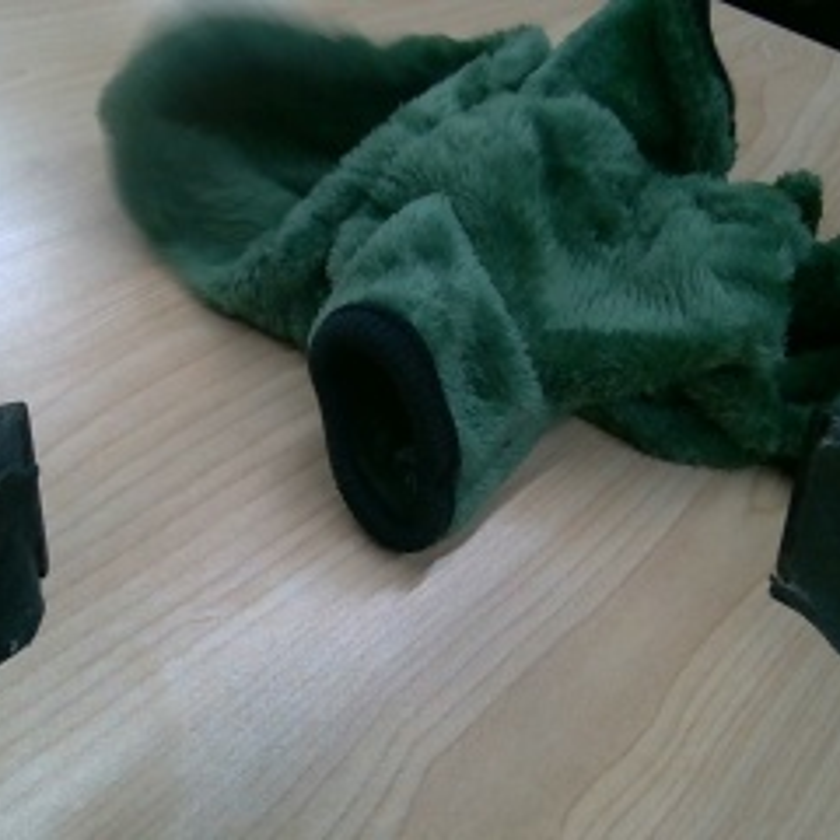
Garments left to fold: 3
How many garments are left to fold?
3 garments
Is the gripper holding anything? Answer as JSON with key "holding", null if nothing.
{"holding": null}
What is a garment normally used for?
It is worn to cover the body and keep it warm.
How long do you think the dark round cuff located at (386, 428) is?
5.4 cm
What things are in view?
A fuzzy green garment with dark trim, a light wood-grain surface, and two dark gripper fingers at the edges.
